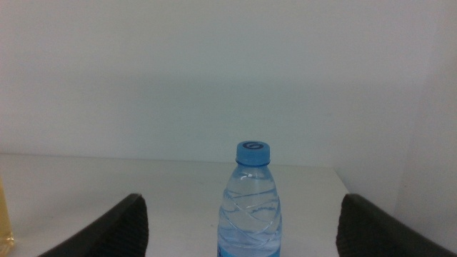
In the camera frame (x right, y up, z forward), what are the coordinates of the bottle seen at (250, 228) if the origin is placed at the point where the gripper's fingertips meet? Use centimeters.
(1.7, -5.8, 17.9)
